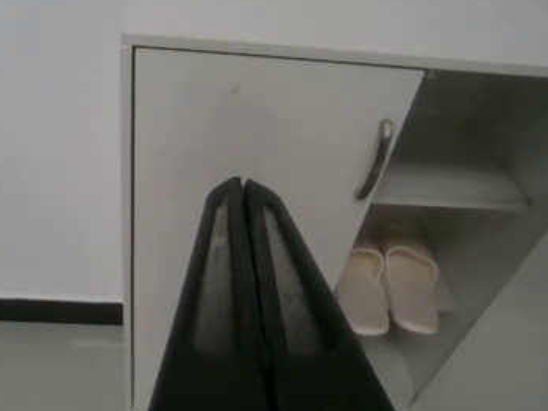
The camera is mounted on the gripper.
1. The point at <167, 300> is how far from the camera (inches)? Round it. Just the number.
16
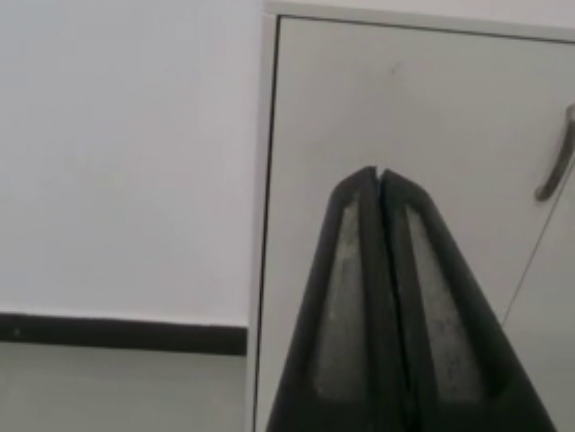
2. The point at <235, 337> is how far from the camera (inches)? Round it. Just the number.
31
